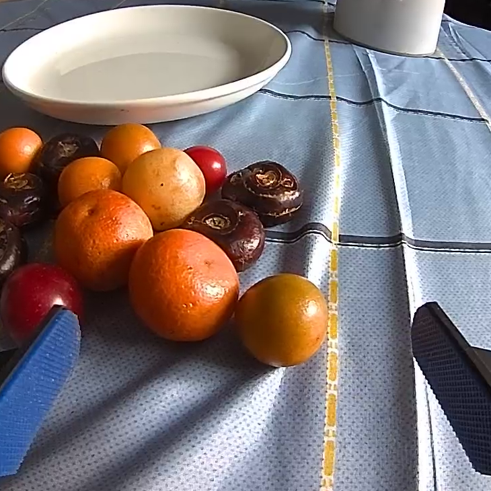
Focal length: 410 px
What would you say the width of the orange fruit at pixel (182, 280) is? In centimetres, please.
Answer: 4.3 centimetres
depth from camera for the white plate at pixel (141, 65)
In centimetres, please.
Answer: 37.5 centimetres
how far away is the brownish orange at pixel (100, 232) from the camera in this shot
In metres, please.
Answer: 0.165 metres
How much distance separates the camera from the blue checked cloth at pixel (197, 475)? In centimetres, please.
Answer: 12.1 centimetres
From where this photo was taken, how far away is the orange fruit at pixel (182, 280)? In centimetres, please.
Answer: 15.0 centimetres
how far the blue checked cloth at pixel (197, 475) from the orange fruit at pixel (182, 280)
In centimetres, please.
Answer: 7.3 centimetres
